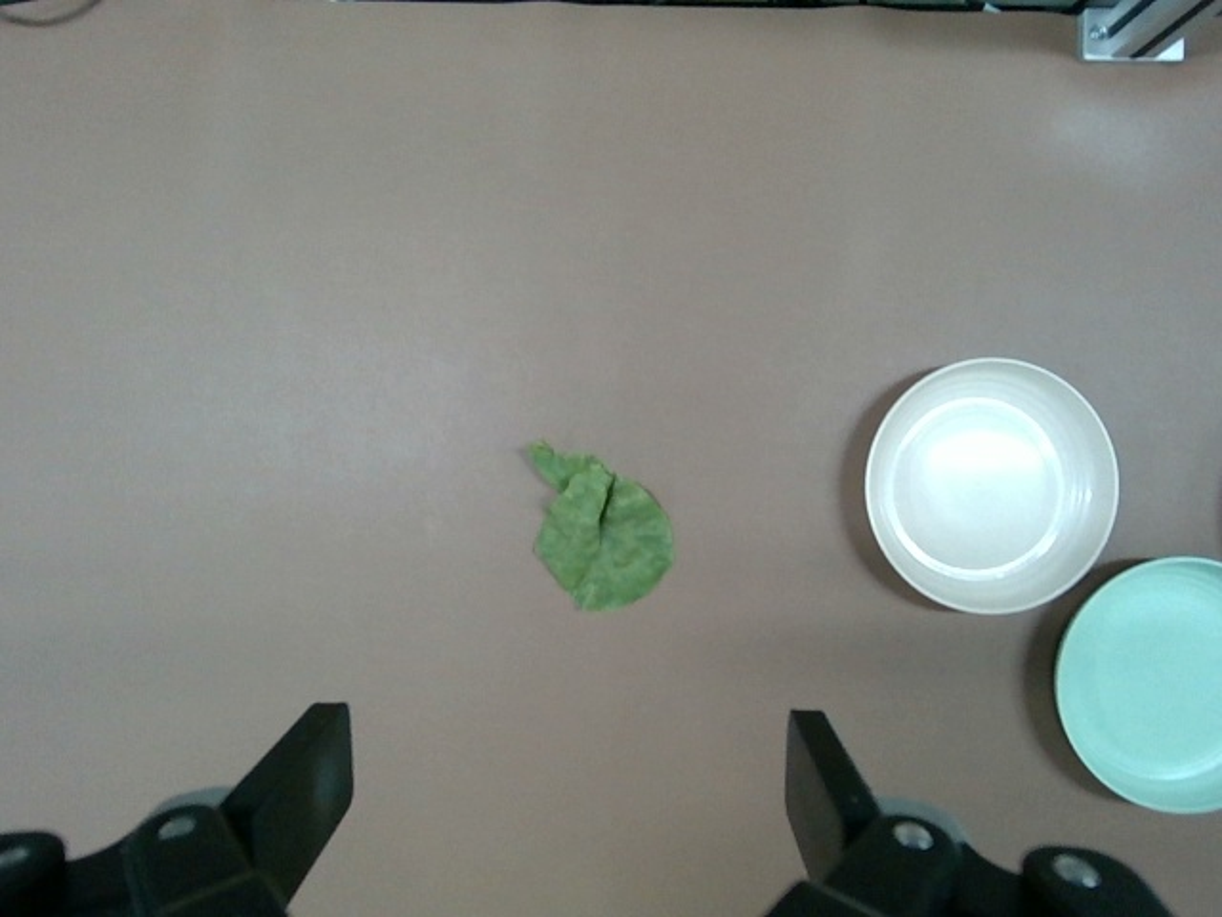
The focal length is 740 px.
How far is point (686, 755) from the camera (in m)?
0.59
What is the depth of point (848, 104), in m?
0.59
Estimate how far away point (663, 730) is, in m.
0.59
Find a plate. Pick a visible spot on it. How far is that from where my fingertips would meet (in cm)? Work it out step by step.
Where the fingertips would meet: at (570, 746), depth: about 16.4 cm
Plate: at (990, 467), depth: about 58.7 cm
Forward = object depth - fingertip depth = 58.7 - 16.4 = 42.3 cm
Right of the fingertips: about 30.8 cm
Down from the fingertips: about -6.2 cm
Total distance = sqrt(forward^2 + right^2 + down^2) = sqrt(42.3^2 + 30.8^2 + (-6.2)^2) = 52.7 cm
